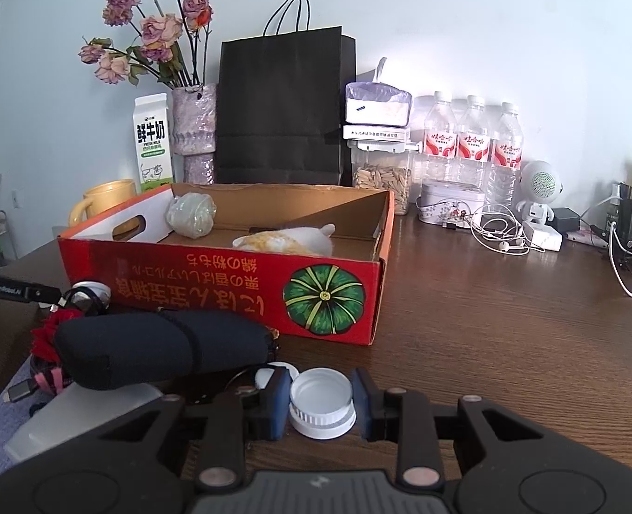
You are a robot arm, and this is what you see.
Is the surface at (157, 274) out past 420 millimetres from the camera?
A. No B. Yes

A

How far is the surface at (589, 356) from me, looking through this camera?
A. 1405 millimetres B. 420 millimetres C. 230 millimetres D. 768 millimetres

C

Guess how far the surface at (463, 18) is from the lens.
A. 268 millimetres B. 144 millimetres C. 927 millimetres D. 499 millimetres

D

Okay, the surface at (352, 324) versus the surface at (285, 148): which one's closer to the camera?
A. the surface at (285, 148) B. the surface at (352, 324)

B

